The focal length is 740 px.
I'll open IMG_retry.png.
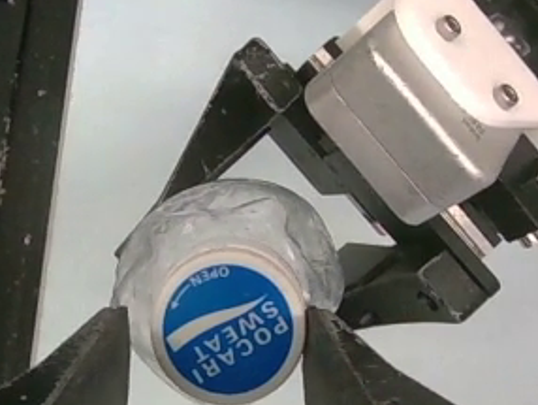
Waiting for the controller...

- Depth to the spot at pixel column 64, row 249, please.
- 0.409 metres
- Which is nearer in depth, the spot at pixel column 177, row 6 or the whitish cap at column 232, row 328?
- the whitish cap at column 232, row 328
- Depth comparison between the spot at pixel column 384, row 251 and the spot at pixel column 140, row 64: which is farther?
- the spot at pixel column 140, row 64
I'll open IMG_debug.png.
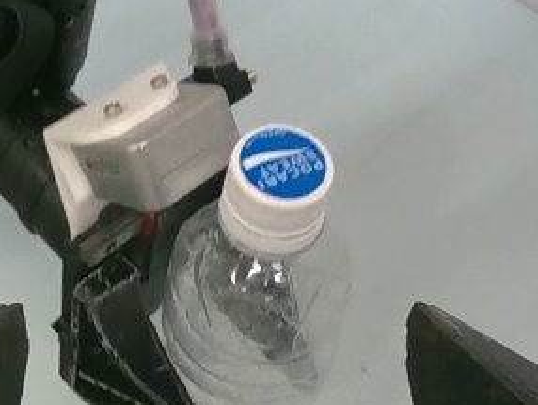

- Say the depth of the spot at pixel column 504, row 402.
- 0.098 metres
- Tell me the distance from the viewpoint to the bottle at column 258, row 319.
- 0.226 metres
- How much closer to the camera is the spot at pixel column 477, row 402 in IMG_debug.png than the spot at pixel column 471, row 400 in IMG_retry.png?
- 0.396 metres
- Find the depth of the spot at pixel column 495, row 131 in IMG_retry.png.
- 0.153 metres
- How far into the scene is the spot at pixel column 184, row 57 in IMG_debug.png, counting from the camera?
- 0.734 metres
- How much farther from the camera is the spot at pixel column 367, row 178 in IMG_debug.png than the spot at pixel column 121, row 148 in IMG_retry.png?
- 0.194 metres
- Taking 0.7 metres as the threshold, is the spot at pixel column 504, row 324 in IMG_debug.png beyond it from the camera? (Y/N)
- N
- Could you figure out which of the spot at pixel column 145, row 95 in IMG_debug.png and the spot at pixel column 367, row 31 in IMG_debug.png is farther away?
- the spot at pixel column 367, row 31 in IMG_debug.png
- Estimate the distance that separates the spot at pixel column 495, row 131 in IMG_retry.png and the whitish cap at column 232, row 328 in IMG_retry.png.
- 0.068 metres
